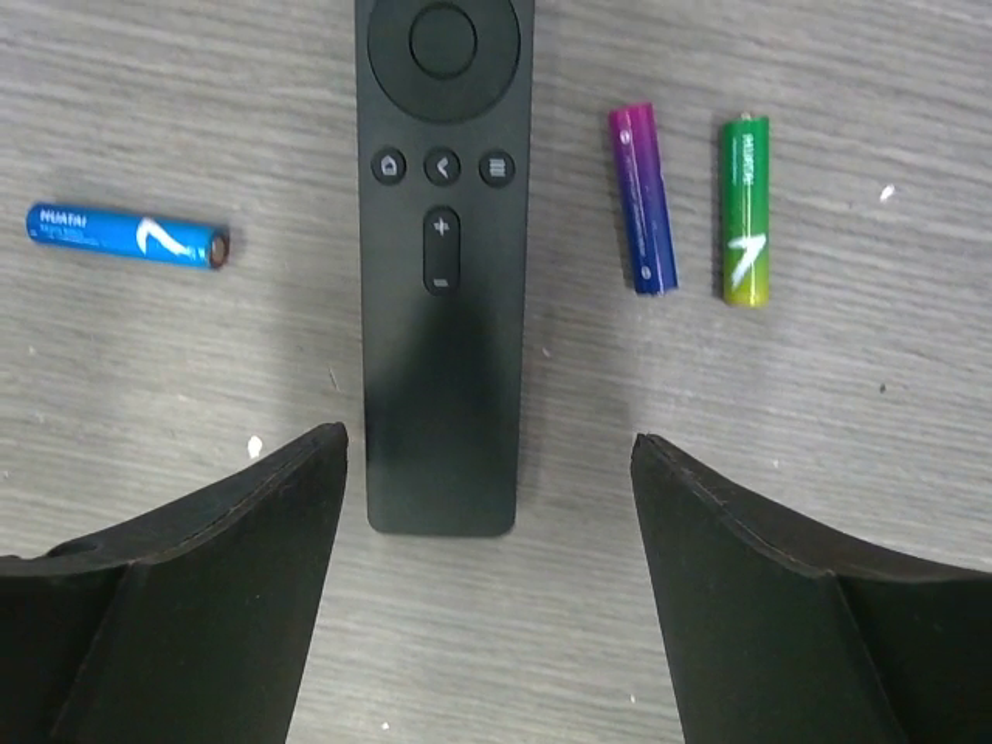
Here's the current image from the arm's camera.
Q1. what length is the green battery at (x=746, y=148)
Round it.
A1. 4 cm

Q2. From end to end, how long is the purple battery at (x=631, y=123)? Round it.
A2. 4 cm

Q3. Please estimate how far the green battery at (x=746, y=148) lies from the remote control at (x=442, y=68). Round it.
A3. 7 cm

